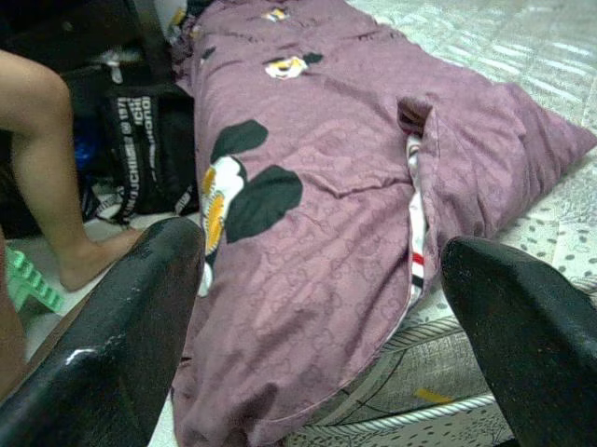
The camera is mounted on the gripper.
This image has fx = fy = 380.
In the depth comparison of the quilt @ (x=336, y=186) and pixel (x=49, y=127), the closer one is the quilt @ (x=336, y=186).
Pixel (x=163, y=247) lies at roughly 3.1 inches from the camera.
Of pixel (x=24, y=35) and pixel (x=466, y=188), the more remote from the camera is pixel (x=24, y=35).
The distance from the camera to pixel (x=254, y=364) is 10.7 inches.
